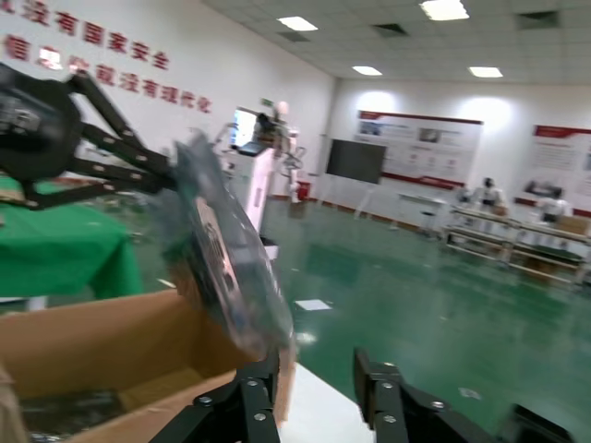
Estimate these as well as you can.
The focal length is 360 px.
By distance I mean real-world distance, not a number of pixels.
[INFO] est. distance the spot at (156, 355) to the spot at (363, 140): 26.3 feet
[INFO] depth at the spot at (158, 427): 1.1 feet
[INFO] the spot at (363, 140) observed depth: 26.8 feet
